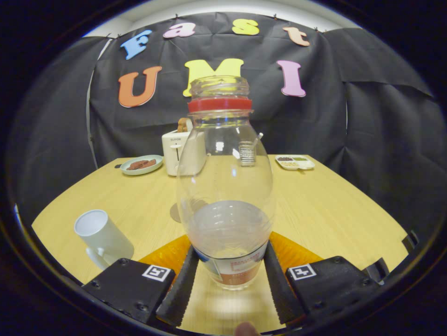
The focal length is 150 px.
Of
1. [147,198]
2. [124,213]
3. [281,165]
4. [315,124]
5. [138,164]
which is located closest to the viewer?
[124,213]

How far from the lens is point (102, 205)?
1.128 ft

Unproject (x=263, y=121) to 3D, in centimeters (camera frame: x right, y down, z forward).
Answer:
(20.7, -28.6, 76.5)

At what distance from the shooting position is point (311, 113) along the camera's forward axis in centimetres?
71.6

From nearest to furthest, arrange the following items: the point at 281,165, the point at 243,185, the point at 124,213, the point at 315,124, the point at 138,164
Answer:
the point at 243,185 → the point at 124,213 → the point at 281,165 → the point at 138,164 → the point at 315,124

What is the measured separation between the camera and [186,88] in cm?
74.5

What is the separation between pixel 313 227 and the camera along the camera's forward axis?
0.827ft

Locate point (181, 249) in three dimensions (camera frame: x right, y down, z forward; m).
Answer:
(-0.034, 0.072, 0.101)

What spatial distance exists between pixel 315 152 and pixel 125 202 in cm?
95.8

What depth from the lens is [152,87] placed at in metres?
0.750

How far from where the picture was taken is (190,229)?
86 mm

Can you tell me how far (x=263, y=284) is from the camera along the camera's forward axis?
15.3cm

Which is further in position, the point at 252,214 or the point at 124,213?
the point at 124,213

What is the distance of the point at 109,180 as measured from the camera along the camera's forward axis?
50.0 cm

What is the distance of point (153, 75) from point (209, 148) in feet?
3.382

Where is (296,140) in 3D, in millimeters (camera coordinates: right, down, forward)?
(406, -182, 779)

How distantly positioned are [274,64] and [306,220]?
0.904 meters

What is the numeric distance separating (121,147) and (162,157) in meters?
0.474

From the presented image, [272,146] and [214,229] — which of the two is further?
[272,146]

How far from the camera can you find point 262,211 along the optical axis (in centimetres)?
8.1

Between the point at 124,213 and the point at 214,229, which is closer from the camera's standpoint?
the point at 214,229

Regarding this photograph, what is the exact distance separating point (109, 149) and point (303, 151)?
4.232 feet

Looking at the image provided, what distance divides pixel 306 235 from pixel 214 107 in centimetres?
29.7
